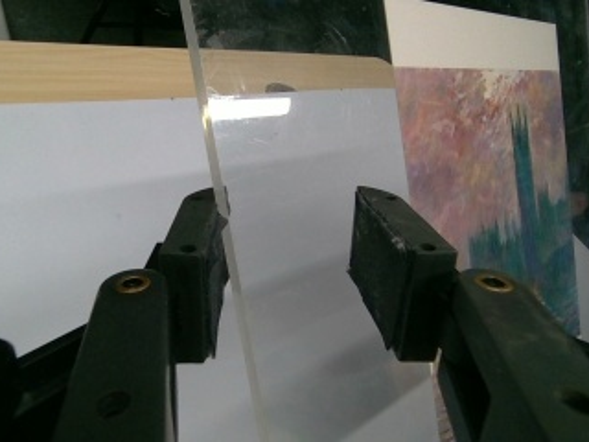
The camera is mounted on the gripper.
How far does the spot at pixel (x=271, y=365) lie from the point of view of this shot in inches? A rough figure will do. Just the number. 4
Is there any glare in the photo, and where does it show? Yes, a bright white reflection shows on the upper part of the clear panel.
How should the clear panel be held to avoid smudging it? Hold it by its edges.
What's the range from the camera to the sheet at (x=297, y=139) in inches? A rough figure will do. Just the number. 5
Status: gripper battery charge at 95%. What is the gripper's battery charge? The gripper's battery charge is 95%.
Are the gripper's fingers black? Yes, they are black.
